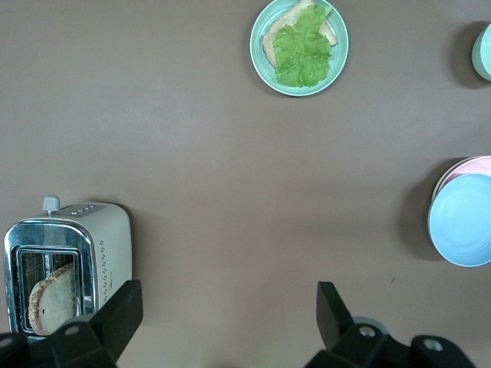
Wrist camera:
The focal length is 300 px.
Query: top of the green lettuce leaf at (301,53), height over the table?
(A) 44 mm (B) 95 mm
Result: (A) 44 mm
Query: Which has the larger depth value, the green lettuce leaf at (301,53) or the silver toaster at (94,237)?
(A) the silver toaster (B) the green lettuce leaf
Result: (B) the green lettuce leaf
